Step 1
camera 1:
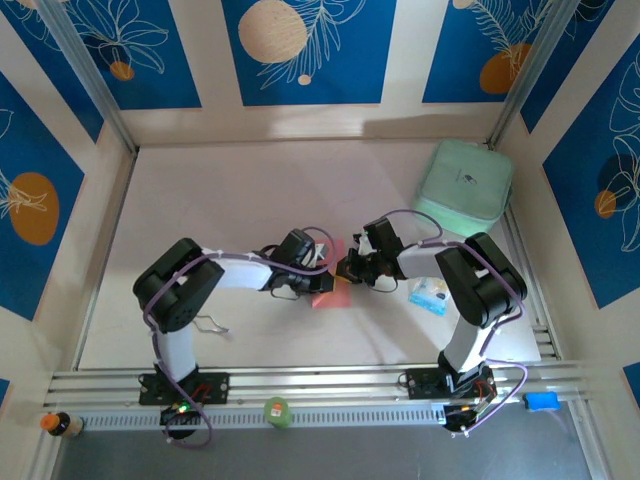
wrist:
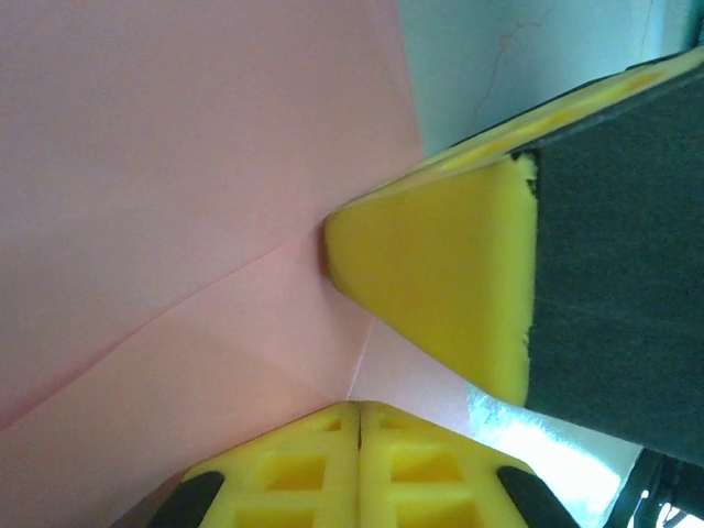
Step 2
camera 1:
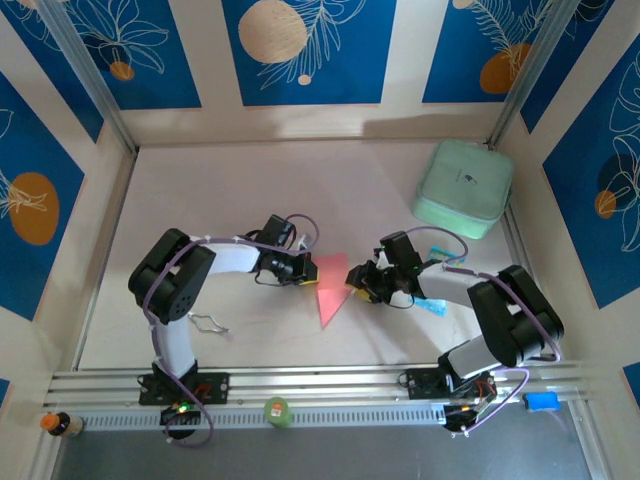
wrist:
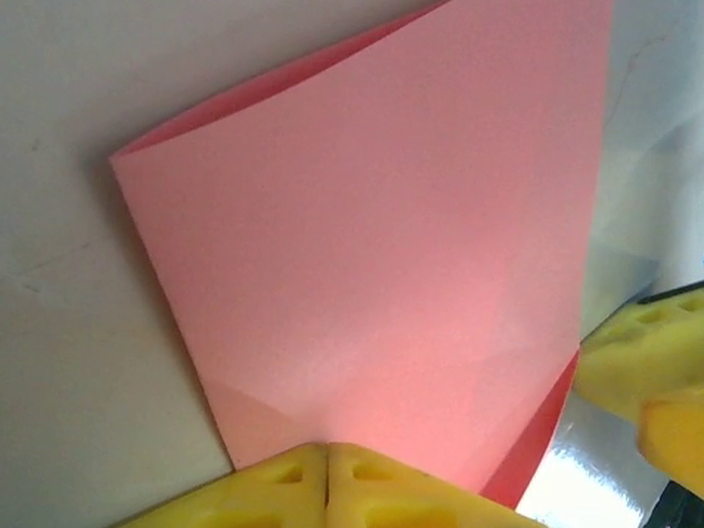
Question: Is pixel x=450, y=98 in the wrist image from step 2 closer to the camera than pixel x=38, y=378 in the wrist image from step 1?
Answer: Nope

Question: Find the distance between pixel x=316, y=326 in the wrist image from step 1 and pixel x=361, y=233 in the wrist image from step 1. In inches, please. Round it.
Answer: 1 inch

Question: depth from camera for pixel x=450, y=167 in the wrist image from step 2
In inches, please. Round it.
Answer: 4 inches

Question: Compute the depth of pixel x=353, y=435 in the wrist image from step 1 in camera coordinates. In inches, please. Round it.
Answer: 3 inches

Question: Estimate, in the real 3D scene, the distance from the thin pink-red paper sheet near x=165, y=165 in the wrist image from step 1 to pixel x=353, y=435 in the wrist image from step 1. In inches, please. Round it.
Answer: 2 inches

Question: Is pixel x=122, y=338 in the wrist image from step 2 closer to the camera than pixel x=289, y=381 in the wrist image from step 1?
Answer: Yep

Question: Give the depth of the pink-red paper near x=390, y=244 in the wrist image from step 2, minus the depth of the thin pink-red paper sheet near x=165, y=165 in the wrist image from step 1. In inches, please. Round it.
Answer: 1 inch

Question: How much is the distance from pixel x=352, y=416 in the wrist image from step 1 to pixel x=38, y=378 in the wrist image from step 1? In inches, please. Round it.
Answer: 2 inches

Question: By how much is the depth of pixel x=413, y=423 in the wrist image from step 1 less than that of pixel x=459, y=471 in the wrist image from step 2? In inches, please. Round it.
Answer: 2 inches

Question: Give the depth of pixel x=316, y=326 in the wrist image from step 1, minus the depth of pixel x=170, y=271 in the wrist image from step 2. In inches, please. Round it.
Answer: 1 inch

